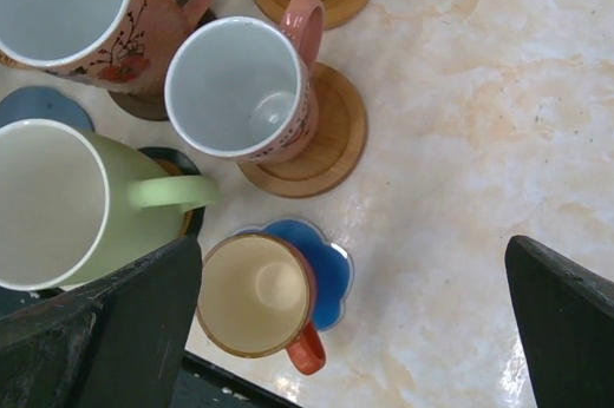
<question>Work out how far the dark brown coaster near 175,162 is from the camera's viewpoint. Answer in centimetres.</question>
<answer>I'd say 34.1 centimetres.</answer>
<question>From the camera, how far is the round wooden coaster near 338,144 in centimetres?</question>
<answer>Depth: 32.2 centimetres.</answer>
